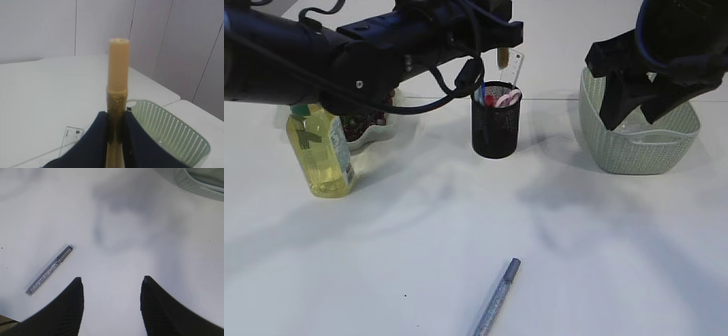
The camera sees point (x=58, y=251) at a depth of 344mm.
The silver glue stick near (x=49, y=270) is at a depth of 336mm.
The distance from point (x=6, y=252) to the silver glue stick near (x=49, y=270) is 101mm.
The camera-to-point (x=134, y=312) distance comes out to 341mm.
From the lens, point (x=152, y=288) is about 98mm away.
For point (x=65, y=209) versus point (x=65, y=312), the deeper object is point (x=65, y=209).
